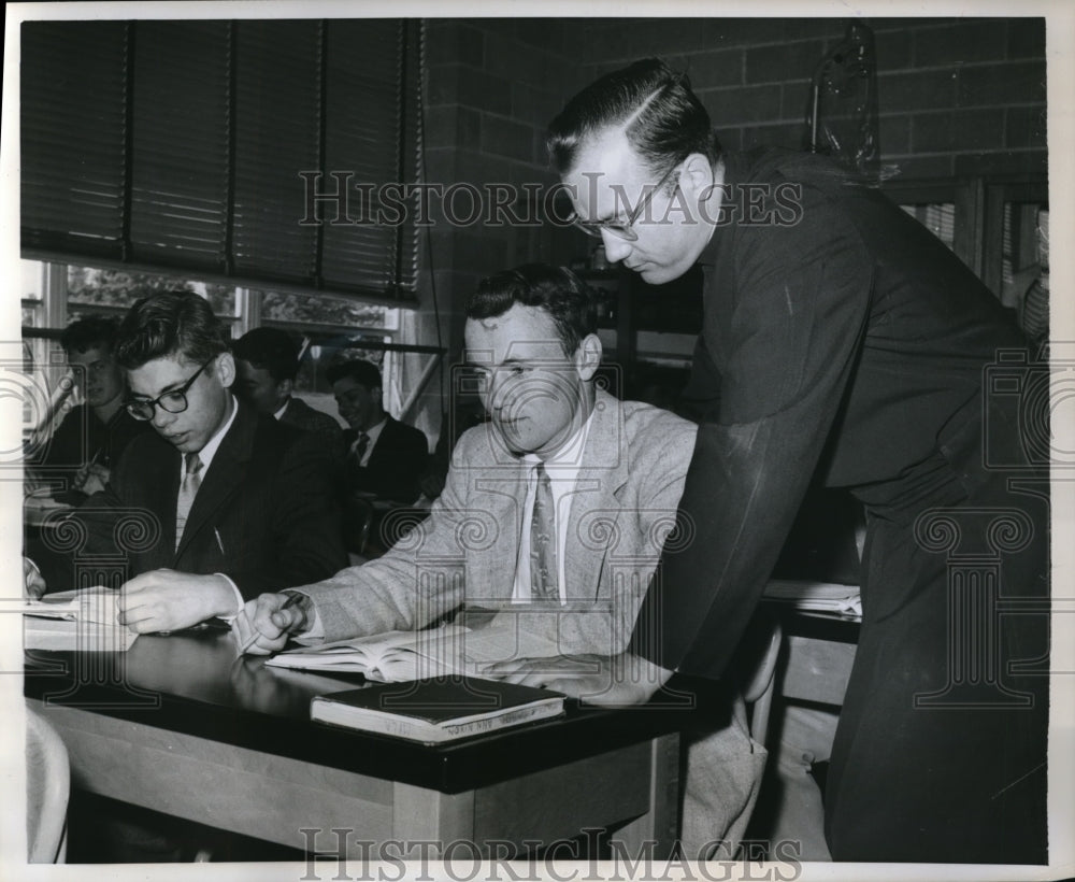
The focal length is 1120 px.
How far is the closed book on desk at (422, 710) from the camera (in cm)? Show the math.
Endpoints: (325, 724), (562, 696)
Real span ≈ 24.9 cm
Span in pixels = √((562 - 325)² + (724 - 696)²) = 239 px
Depth = focal length · real span / span in pixels = 1120 · 24.9 / 239 = 116.7 cm
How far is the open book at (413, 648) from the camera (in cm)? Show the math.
Endpoints: (268, 661), (559, 648)
Real span ≈ 36.9 cm
Span in pixels = √((559 - 268)² + (661 - 648)²) = 291 px
Depth = focal length · real span / span in pixels = 1120 · 36.9 / 291 = 142.0 cm
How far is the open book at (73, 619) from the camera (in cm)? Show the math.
Endpoints: (23, 635), (138, 635)
Real span ≈ 17.0 cm
Span in pixels = 138 - 23 = 115 px
Depth = focal length · real span / span in pixels = 1120 · 17.0 / 115 = 165.6 cm
